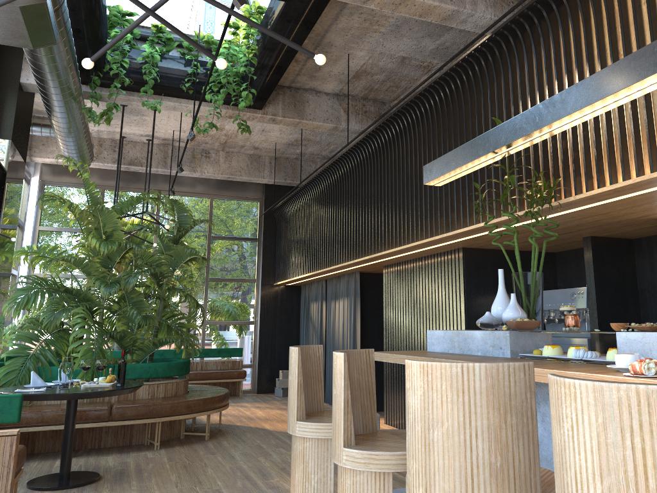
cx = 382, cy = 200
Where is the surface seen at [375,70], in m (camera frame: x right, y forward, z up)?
(-0.10, 7.33, 1.68)

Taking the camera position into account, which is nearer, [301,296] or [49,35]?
[49,35]

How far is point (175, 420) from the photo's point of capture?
6.51m

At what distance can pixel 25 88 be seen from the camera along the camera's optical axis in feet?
21.8

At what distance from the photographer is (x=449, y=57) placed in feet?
22.9

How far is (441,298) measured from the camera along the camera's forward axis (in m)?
6.26

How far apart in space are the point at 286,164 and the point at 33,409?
254 inches

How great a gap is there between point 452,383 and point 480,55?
3536mm

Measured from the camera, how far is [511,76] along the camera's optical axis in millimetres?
4513

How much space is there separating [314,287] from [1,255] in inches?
200

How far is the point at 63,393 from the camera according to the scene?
4.34m

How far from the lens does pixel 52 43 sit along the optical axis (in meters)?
4.43

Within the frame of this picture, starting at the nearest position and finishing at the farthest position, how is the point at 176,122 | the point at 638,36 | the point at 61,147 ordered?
1. the point at 638,36
2. the point at 61,147
3. the point at 176,122

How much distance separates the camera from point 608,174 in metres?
3.58

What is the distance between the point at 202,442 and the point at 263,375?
4610 mm

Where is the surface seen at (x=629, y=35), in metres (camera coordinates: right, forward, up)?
(1.51, 3.50, 1.01)

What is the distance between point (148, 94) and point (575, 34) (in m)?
5.25

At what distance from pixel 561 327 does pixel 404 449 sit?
3760mm

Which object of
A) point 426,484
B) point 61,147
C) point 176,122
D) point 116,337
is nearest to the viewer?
point 426,484

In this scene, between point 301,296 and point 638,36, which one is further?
point 301,296

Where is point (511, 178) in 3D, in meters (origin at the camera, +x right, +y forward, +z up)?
(0.84, 3.73, 0.14)

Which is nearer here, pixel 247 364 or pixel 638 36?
pixel 638 36

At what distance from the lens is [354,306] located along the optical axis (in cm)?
847
